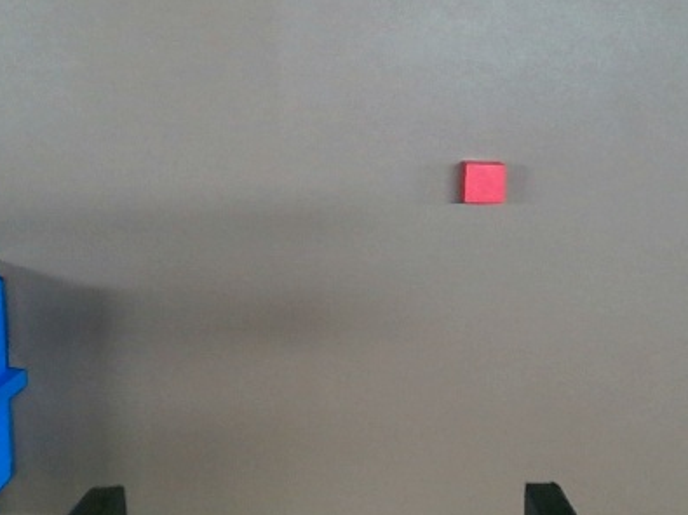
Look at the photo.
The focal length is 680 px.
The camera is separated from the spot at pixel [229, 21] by 617 mm.
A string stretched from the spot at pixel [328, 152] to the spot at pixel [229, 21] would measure 149 mm.
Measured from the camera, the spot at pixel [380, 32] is 608 mm away.
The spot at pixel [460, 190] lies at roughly 635 mm from the camera.
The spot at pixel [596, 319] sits 652 mm from the camera.
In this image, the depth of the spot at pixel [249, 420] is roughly 706 mm.
